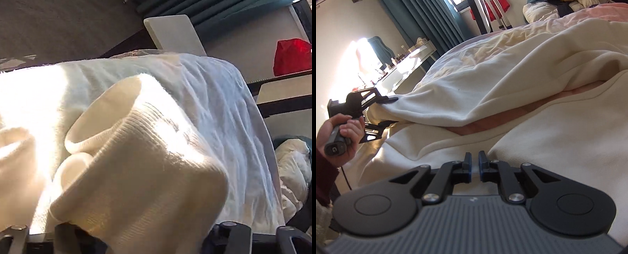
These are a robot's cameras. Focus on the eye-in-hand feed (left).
The distance from the camera to the point at (216, 24) is 142.6 centimetres.
The distance from the camera to the red bag located at (293, 56) is 115.0 centimetres.
The distance from the camera to the point at (87, 36) is 124.1 centimetres.
The distance from the camera to the point at (289, 35) is 131.5 centimetres.
The distance from the camera to the point at (67, 28) is 114.6 centimetres.
The distance from the camera to the point at (229, 116) is 41.0 centimetres.
